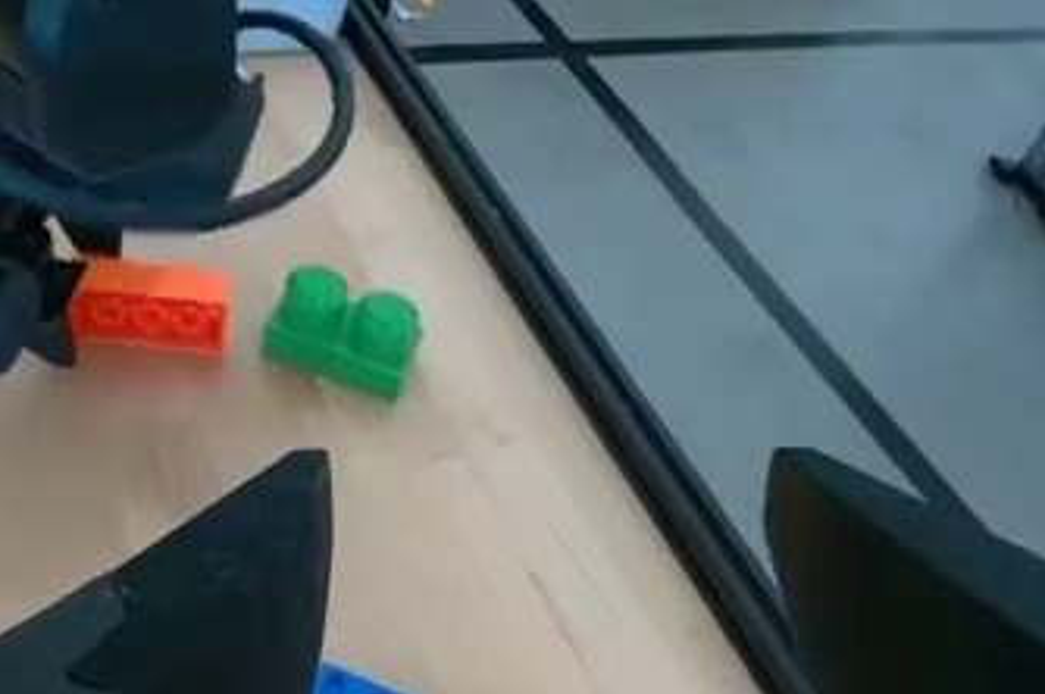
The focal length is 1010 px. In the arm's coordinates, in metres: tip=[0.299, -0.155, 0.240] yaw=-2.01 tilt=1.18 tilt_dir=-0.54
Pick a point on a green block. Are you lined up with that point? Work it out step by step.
Green block: pixel (345, 339)
Spot straight below the gripper: below the picture
Gap right in the picture ≈ -0.006 m
Gap up in the picture ≈ 0.239 m
Picture right, in the arm's axes = (cos(yaw), sin(yaw)) = (cos(-2.01), sin(-2.01)) = (-0.425, -0.905)
Picture up, in the arm's axes = (-sin(yaw), cos(yaw)) = (0.905, -0.425)
Move = gap right × picture right + gap up × picture up = -0.006 × (-0.425, -0.905) + 0.239 × (0.905, -0.425) = (0.219, -0.096) m
Goal = tip + move = (0.299, -0.155) + (0.219, -0.096) = (0.518, -0.251) m
Distance to move = √(0.219² + (-0.096)²) = 0.239 m
Lined up (within 0.02 m)? 0.239 ≥ 0.02, so no
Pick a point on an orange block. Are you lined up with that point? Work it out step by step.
Orange block: pixel (145, 304)
Spot straight below the gripper: below the picture
Gap right in the picture ≈ -0.090 m
Gap up in the picture ≈ 0.235 m
Picture right, in the arm's axes = (cos(yaw), sin(yaw)) = (cos(-2.01), sin(-2.01)) = (-0.425, -0.905)
Picture up, in the arm's axes = (-sin(yaw), cos(yaw)) = (0.905, -0.425)
Move = gap right × picture right + gap up × picture up = -0.090 × (-0.425, -0.905) + 0.235 × (0.905, -0.425) = (0.251, -0.018) m
Goal = tip + move = (0.299, -0.155) + (0.251, -0.018) = (0.550, -0.173) m
Distance to move = √(0.251² + (-0.018)²) = 0.252 m
Lined up (within 0.02 m)? 0.252 ≥ 0.02, so no
